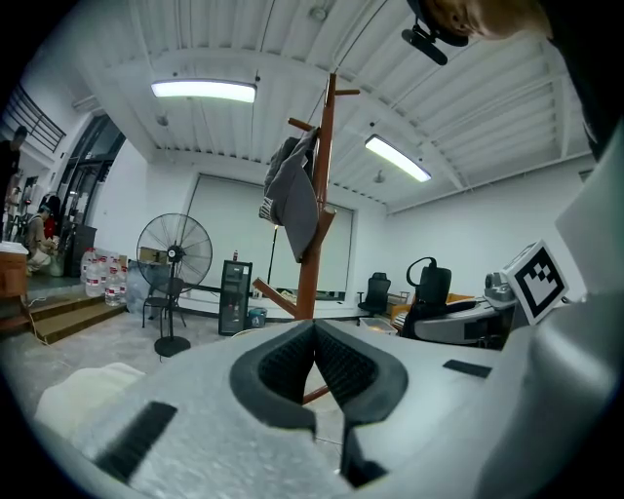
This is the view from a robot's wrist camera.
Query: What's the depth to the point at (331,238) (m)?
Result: 3.25 m
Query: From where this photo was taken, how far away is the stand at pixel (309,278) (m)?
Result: 0.24 m
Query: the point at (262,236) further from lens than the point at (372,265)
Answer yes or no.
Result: no
